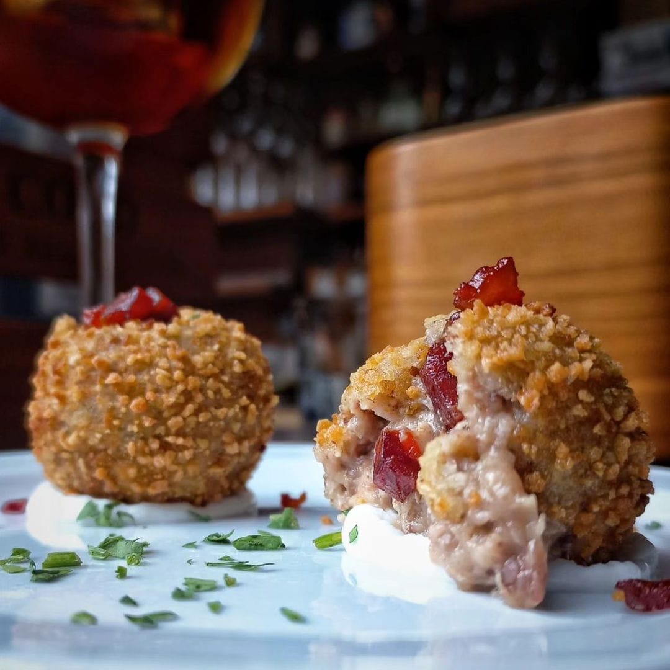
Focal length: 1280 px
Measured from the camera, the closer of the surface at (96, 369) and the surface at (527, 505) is the surface at (527, 505).
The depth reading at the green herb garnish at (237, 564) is 21 cm.
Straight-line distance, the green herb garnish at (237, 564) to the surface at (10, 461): 11 cm.
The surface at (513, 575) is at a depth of 19 cm.
